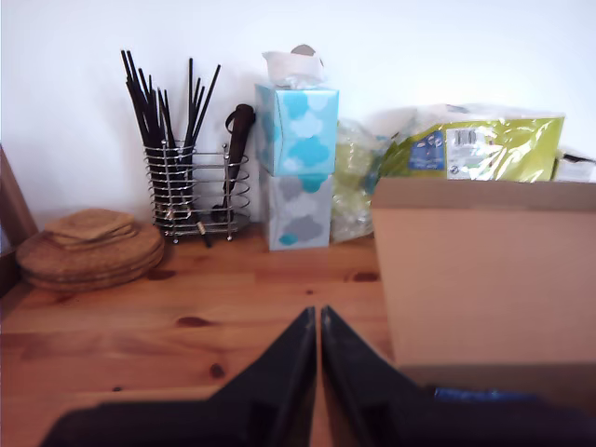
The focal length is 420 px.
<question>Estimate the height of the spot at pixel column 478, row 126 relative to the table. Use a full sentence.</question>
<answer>The spot at pixel column 478, row 126 is 199 mm above the table.</answer>
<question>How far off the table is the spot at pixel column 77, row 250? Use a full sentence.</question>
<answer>Relative to the table, the height of the spot at pixel column 77, row 250 is 36 mm.</answer>
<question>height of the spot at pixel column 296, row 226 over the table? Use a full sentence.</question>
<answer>The spot at pixel column 296, row 226 is 40 mm above the table.</answer>
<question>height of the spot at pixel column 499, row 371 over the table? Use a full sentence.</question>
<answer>Measured up from the table, the spot at pixel column 499, row 371 is at 95 mm.</answer>
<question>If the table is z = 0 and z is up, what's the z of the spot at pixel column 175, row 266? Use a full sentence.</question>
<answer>The spot at pixel column 175, row 266 is 0 mm above the table.</answer>
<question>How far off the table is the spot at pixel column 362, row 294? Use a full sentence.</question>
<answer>The spot at pixel column 362, row 294 is 0 mm above the table.</answer>
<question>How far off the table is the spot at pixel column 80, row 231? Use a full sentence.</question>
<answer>Measured up from the table, the spot at pixel column 80, row 231 is at 52 mm.</answer>
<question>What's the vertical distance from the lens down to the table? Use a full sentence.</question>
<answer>The camera is 277 mm above the table.</answer>
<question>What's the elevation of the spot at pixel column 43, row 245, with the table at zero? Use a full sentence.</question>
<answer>Relative to the table, the height of the spot at pixel column 43, row 245 is 39 mm.</answer>
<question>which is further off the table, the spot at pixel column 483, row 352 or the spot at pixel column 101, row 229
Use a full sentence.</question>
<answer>Of the spot at pixel column 483, row 352 and the spot at pixel column 101, row 229, the spot at pixel column 483, row 352 is higher.</answer>
